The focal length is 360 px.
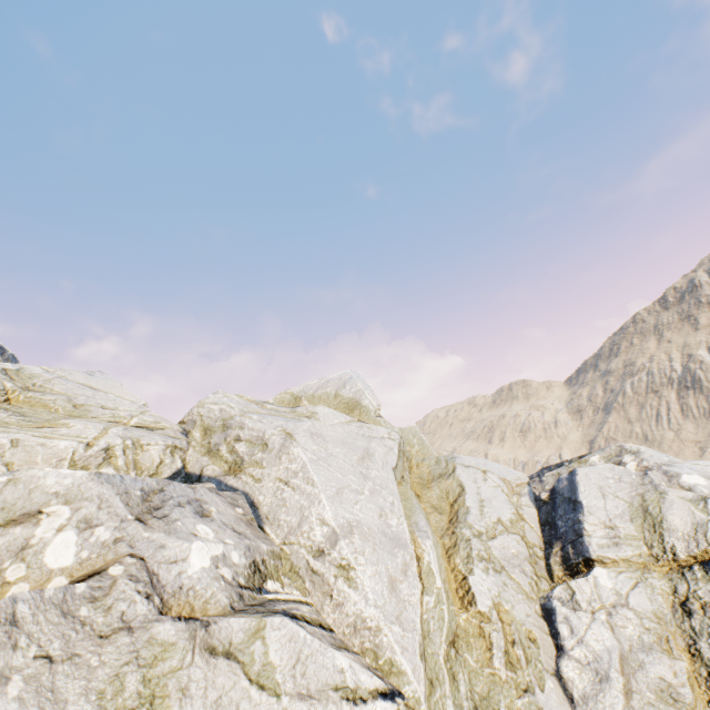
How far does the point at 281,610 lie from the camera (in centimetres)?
632

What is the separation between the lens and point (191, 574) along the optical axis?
20.8ft

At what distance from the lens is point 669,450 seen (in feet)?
170

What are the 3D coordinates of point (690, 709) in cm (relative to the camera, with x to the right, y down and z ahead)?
(593, 626, 627)

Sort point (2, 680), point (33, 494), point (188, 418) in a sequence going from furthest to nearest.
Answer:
point (188, 418) > point (33, 494) > point (2, 680)

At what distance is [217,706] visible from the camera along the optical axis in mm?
5090

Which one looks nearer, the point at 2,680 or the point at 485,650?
the point at 2,680

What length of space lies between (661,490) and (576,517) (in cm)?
228

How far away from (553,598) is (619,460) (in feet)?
17.4

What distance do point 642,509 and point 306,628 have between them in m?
9.20

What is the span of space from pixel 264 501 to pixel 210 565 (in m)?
2.20

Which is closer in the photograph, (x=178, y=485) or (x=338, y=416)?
(x=178, y=485)

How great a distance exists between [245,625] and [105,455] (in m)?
5.86

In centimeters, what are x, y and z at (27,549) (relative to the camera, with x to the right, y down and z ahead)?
(-552, 328, 598)

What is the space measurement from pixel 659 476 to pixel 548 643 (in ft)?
18.6

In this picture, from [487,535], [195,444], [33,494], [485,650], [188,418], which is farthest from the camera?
[188,418]

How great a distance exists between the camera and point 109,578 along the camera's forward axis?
19.2 ft

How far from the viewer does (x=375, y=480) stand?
9828mm

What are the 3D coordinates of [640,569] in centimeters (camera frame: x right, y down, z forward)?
(677, 509, 841)

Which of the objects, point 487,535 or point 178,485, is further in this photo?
point 487,535

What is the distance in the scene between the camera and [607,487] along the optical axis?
33.7 ft

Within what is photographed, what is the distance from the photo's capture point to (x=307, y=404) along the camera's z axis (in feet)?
45.4

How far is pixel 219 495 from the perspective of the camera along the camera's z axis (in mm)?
8656
